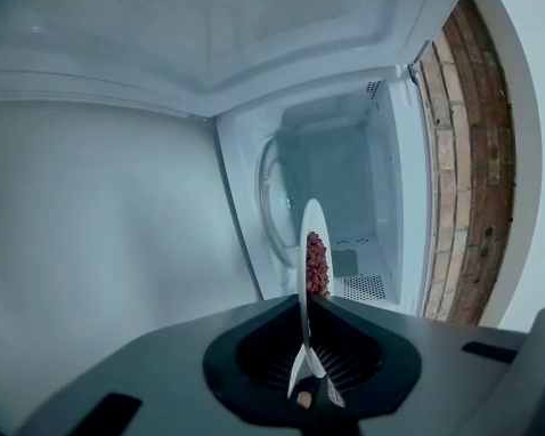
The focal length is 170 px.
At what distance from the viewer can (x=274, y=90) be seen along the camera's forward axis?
154mm

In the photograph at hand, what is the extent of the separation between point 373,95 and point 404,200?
13.5 centimetres

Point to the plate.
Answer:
(314,216)

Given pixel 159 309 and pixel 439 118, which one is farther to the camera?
pixel 439 118

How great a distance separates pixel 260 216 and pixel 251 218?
0.013 metres

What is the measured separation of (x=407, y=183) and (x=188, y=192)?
23.7 cm

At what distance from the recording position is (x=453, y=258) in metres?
0.359

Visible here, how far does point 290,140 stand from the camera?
365 millimetres

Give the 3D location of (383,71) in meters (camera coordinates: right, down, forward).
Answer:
(0.102, -0.145, 0.113)

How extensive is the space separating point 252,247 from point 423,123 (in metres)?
0.254

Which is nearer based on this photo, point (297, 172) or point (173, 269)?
point (173, 269)

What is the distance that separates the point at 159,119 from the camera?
15.2 cm

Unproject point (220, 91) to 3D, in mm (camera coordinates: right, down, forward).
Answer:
(-53, -118, 141)

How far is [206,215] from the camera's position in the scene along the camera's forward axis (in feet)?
0.698

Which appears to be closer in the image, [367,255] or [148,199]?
[148,199]

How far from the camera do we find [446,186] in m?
0.319

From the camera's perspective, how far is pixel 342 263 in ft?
1.089

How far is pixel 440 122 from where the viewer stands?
0.910ft
